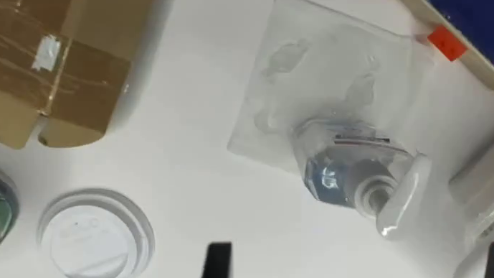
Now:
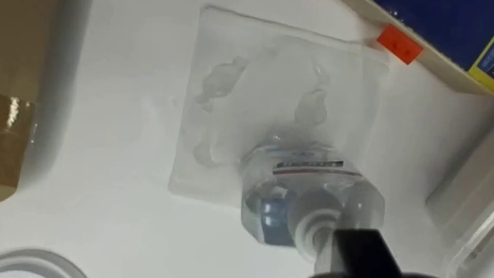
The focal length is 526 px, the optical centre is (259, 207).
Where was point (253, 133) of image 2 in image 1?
[308, 107]
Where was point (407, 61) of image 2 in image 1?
[451, 58]
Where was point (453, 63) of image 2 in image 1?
[491, 64]
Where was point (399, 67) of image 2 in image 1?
[442, 62]
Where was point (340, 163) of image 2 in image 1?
[387, 140]
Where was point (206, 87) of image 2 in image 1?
[273, 63]
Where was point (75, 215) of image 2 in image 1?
[144, 163]
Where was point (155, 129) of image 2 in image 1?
[224, 95]
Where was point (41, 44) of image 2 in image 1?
[144, 12]
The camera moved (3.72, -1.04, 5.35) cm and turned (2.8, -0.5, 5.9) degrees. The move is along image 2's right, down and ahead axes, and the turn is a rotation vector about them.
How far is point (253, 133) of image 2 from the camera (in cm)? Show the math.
Same point in image 1: (308, 107)
Lens distortion: small
Without the rotation = (308, 107) rotated by (-2.8, 0.5, -5.9) degrees = (303, 129)
Disparity in x = 303 − 253 = 50 px
Pixels from centre = 303 − 259 = 44 px
Depth = (focal length × move right − pixels from centre × move ahead) / disparity = (526 × 3.72 − 44 × 5.35) / 50 = (1956.72 − 235.4) / 50 = 1721.32 / 50 = 34.4 cm
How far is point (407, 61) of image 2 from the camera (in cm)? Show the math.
Same point in image 1: (451, 58)
Lens distortion: small
Without the rotation = (451, 58) rotated by (-2.8, 0.5, -5.9) degrees = (439, 66)
Disparity in x = 439 − 407 = 32 px
Pixels from centre = 439 − 259 = 180 px
Depth = (focal length × move right − pixels from centre × move ahead) / disparity = (526 × 3.72 − 180 × 5.35) / 32 = (1956.72 − 963) / 32 = 993.72 / 32 = 31.1 cm
